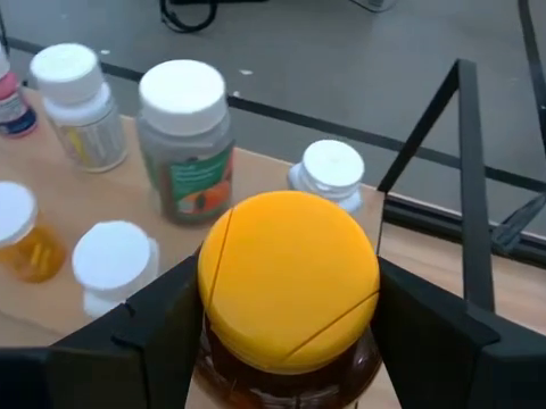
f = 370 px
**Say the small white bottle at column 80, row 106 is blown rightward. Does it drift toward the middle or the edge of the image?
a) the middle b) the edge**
a

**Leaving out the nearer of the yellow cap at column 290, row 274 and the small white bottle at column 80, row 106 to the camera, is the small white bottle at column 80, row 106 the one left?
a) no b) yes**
b

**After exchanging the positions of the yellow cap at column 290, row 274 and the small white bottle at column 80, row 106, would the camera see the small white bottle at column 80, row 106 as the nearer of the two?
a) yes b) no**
a

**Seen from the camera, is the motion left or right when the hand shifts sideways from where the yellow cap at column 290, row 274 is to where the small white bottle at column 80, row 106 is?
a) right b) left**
b

